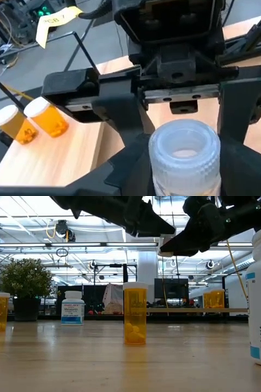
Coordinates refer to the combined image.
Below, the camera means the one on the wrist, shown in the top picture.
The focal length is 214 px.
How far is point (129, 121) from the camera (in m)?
0.13
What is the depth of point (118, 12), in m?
0.09
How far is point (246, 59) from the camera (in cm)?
45.9
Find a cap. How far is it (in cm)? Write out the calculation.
Location: (182, 189)
Opposite edges: (184, 119), (184, 194)
Size in pixels = 194 - 119 = 75 px
Actual size: about 3.3 cm
Depth = focal length * actual size / size in pixels = 214 * 3.3 / 75 = 9.4 cm
